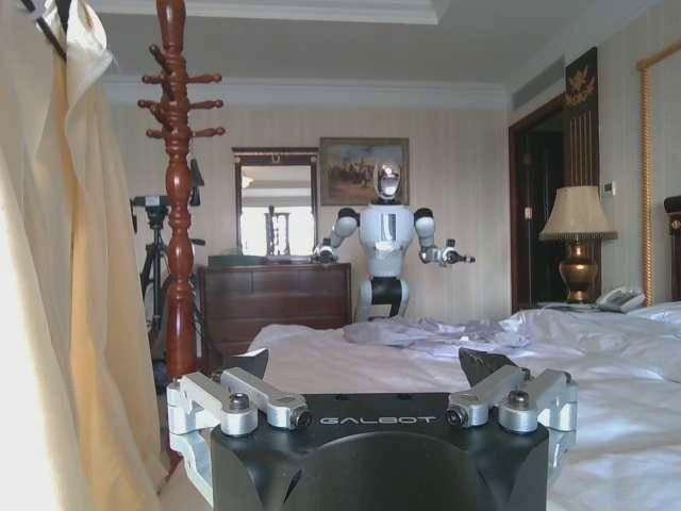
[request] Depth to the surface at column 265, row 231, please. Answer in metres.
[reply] 3.630 metres
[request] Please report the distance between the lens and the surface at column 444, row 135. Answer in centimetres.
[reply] 384.4 centimetres
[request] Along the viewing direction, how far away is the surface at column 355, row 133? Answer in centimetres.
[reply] 376.0 centimetres
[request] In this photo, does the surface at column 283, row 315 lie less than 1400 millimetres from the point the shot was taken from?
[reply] no
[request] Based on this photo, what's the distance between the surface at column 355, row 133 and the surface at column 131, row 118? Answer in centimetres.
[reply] 193.2 centimetres
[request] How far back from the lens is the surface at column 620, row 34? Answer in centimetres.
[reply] 251.8 centimetres
